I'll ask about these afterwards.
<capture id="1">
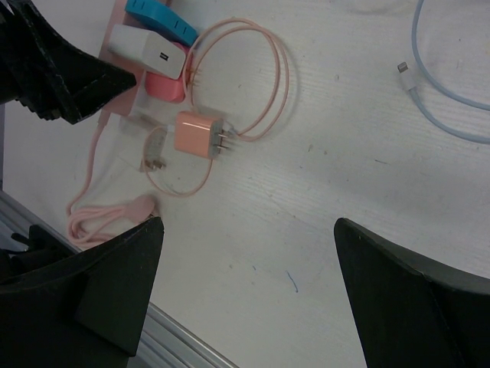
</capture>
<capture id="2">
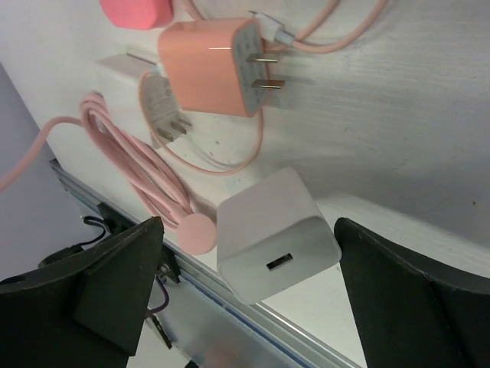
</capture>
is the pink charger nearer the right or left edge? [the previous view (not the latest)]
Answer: left
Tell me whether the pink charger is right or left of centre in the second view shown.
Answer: left
